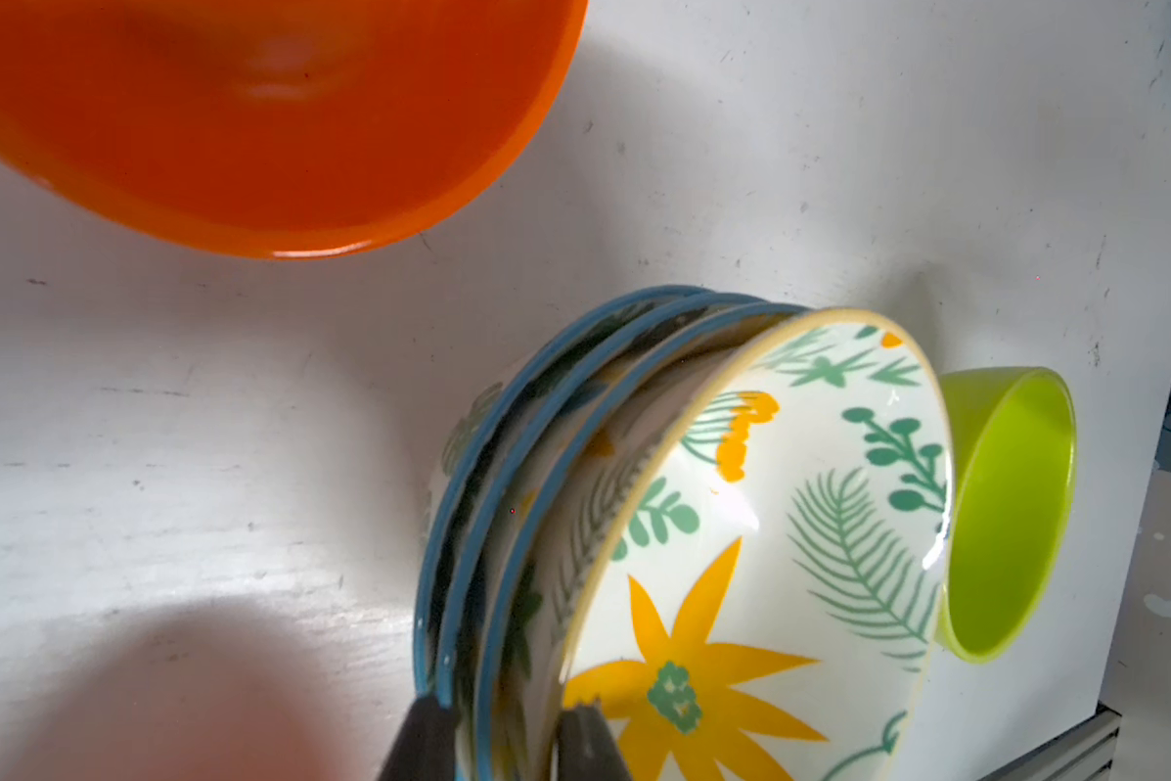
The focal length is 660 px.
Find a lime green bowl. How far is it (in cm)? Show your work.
Location: (1015, 445)
Endpoints: (1006, 646), (1008, 367)
Size in pixels = sqrt((1008 - 1006)^2 + (646 - 367)^2) = 279 px
Actual size: about 11.5 cm
Distance = focal length * actual size / size in pixels = 660 * 11.5 / 279 = 27.2 cm
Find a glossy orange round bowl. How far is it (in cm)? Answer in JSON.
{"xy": [240, 0], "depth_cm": 12.9}
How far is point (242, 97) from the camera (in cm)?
12.8
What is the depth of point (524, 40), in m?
0.12
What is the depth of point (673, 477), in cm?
16.5
